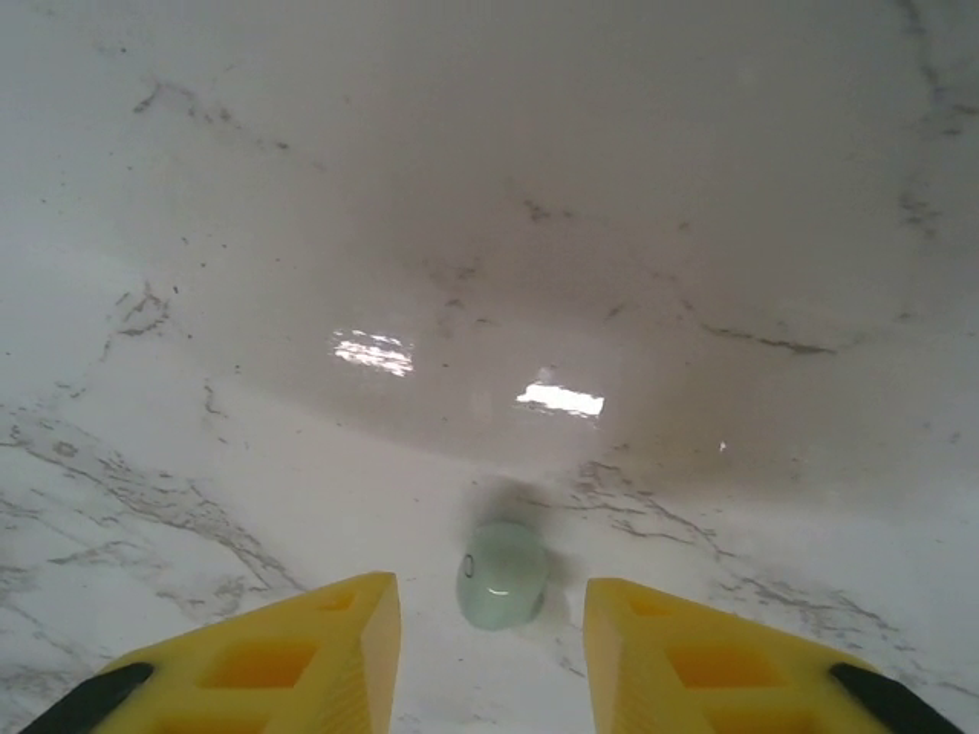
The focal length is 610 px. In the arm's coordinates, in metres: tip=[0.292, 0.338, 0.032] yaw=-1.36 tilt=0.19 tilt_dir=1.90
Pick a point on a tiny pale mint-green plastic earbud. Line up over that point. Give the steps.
Tiny pale mint-green plastic earbud: pixel (500, 581)
Going straight down, the gripper lands at: (511, 521)
Offset right in the image ≈ -0.001 m
Offset up in the image ≈ -0.009 m
Image right, in the arm's axes = (cos(yaw), sin(yaw)) = (cos(-1.36), sin(-1.36)) = (0.209, -0.978)
Image up, in the arm's axes = (-sin(yaw), cos(yaw)) = (0.978, 0.209)
Move = offset right × image right + offset up × image up = -0.001 × (0.209, -0.978) + (-0.009) × (0.978, 0.209) = (-0.009, -0.001) m
Target = tip + move = (0.292, 0.338) + (-0.009, -0.001) = (0.283, 0.337) m
Length of the move = √((-0.009)² + (-0.001)²) = 0.009 m
Lined up before moving (within 0.02 m)? 0.009 < 0.02, so yes
